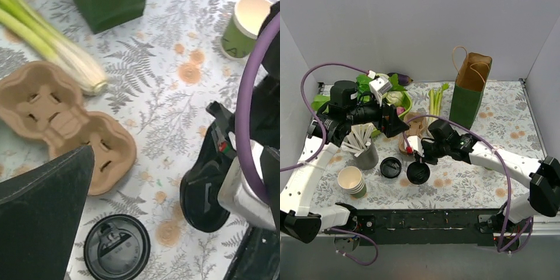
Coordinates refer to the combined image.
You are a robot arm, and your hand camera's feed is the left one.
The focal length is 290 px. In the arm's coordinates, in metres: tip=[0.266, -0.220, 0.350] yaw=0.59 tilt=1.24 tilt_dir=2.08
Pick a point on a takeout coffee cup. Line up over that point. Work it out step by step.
Takeout coffee cup: pixel (246, 25)
Spot straight below the gripper: (128, 200)
Gap right in the picture: about 0.173 m
Gap up in the picture: about 0.284 m
Picture right, in the arm's axes = (cos(yaw), sin(yaw)) = (cos(0.59), sin(0.59)) = (0.831, 0.556)
Picture up, in the arm's axes = (-sin(yaw), cos(yaw)) = (-0.556, 0.831)
Move = gap right * picture right + gap up * picture up = 0.173 * (0.831, 0.556) + 0.284 * (-0.556, 0.831) = (-0.014, 0.332) m
New position = tip + move = (0.266, -0.220) + (-0.014, 0.332) = (0.252, 0.112) m
Length of the move = sqrt((-0.014)^2 + 0.332^2) = 0.332 m
Lined up before moving (within 0.02 m)? 0.332 >= 0.02, so no
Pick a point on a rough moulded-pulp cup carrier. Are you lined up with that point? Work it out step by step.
Rough moulded-pulp cup carrier: pixel (68, 123)
Spot straight below the gripper: (128, 200)
Gap right in the picture: about -0.095 m
Gap up in the picture: about 0.096 m
Picture right, in the arm's axes = (cos(yaw), sin(yaw)) = (cos(0.59), sin(0.59)) = (0.831, 0.556)
Picture up, in the arm's axes = (-sin(yaw), cos(yaw)) = (-0.556, 0.831)
Move = gap right * picture right + gap up * picture up = -0.095 * (0.831, 0.556) + 0.096 * (-0.556, 0.831) = (-0.132, 0.027) m
New position = tip + move = (0.266, -0.220) + (-0.132, 0.027) = (0.134, -0.193) m
Length of the move = sqrt((-0.132)^2 + 0.027^2) = 0.135 m
Lined up (within 0.02 m)? 0.135 >= 0.02, so no
